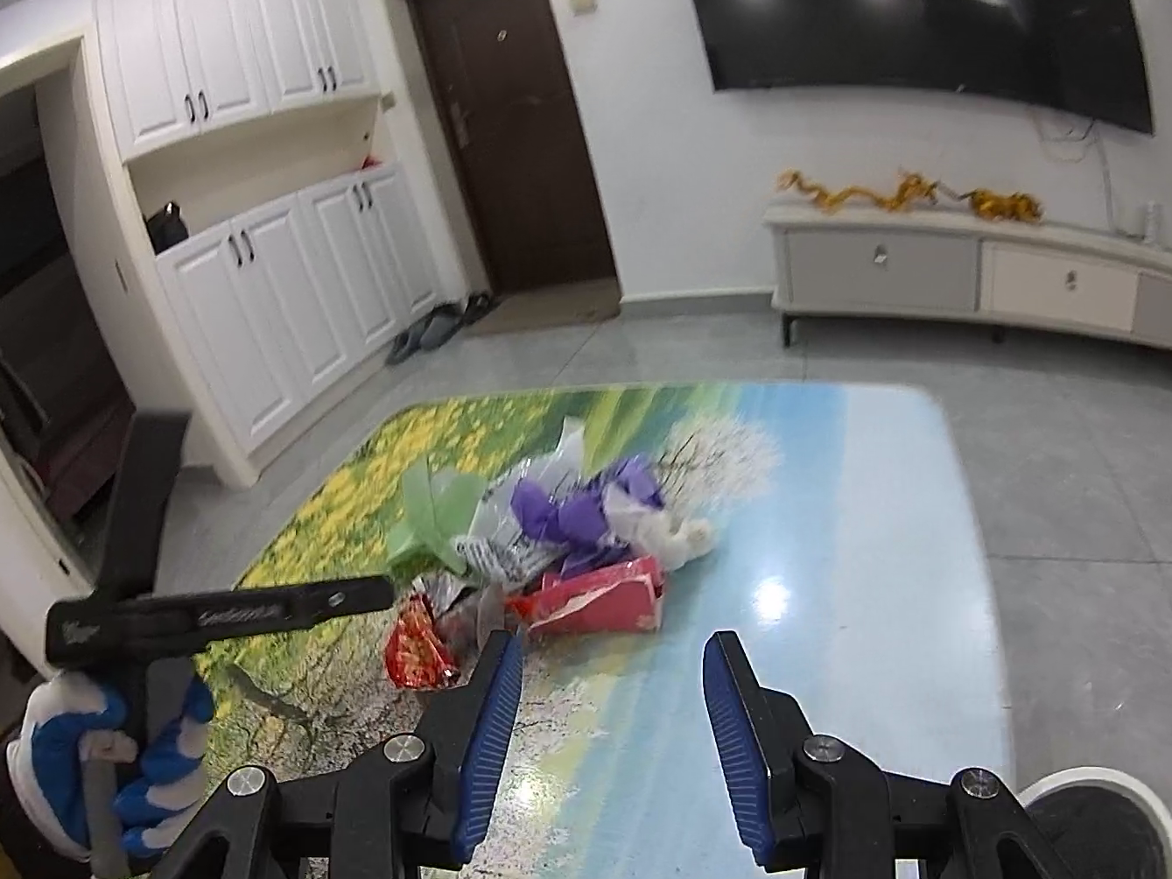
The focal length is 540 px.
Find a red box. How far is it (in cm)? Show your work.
Position in the image: (600, 600)
Edge pixels: (507, 600), (661, 594)
Size in the image = √((661 − 507)² + (600 − 594)²) = 154 px
Actual size ≈ 8.1 cm
Distance = focal length × actual size / size in the image = 540 × 8.1 / 154 = 28.4 cm
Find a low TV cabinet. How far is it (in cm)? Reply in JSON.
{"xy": [993, 271], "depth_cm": 115.1}
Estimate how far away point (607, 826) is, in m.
0.206
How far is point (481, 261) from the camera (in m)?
2.704
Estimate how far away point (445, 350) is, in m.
2.295
